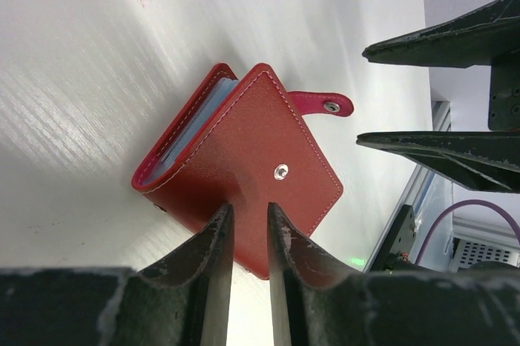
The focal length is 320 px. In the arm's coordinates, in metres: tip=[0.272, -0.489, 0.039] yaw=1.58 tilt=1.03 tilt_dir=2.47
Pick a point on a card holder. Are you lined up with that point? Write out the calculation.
Card holder: pixel (242, 158)
Spot straight below the gripper: (241, 207)
Error right in the image ≈ -0.003 m
Error up in the image ≈ 0.024 m
Image right, in the arm's axes = (cos(yaw), sin(yaw)) = (cos(1.58), sin(1.58)) = (-0.009, 1.000)
Image up, in the arm's axes = (-sin(yaw), cos(yaw)) = (-1.000, -0.009)
Move = error right × image right + error up × image up = -0.003 × (-0.009, 1.000) + 0.024 × (-1.000, -0.009) = (-0.024, -0.003) m
New position = tip + move = (0.272, -0.489) + (-0.024, -0.003) = (0.248, -0.492) m
Length of the move = √((-0.024)² + (-0.003)²) = 0.024 m
Lined up (within 0.02 m)? 0.024 ≥ 0.02, so no
